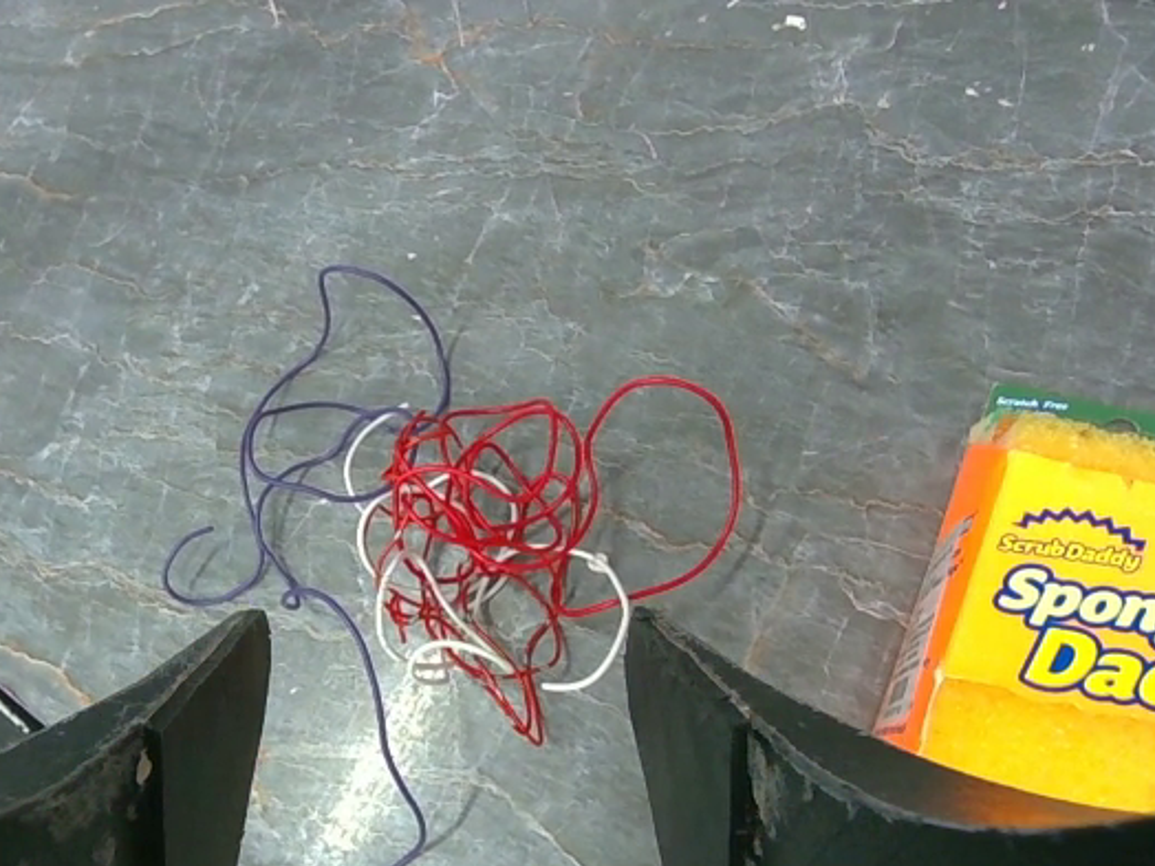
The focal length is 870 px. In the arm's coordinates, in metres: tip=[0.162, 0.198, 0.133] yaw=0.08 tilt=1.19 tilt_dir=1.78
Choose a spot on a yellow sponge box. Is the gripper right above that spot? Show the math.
Yellow sponge box: pixel (1026, 684)
Spot straight below the gripper: (566, 697)
Offset right in the picture: about 0.104 m
Offset up in the picture: about -0.007 m
Picture right, in the arm's axes = (cos(yaw), sin(yaw)) = (cos(0.08), sin(0.08)) = (0.997, 0.080)
Picture up, in the arm's axes = (-sin(yaw), cos(yaw)) = (-0.080, 0.997)
Move = offset right * picture right + offset up * picture up = 0.104 * (0.997, 0.080) + (-0.007) * (-0.080, 0.997) = (0.104, 0.001) m
New position = tip + move = (0.162, 0.198) + (0.104, 0.001) = (0.266, 0.199) m
Length of the move = sqrt(0.104^2 + 0.001^2) = 0.104 m
Lined up (within 0.02 m)? 0.104 >= 0.02, so no
